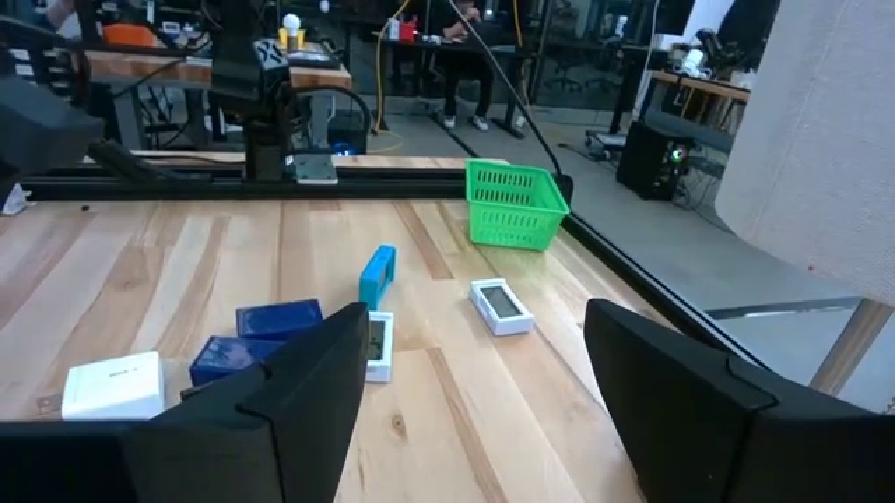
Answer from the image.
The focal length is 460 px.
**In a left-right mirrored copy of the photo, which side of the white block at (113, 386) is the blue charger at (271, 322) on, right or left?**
Left

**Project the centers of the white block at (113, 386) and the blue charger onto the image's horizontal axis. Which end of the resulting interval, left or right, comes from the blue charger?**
Right

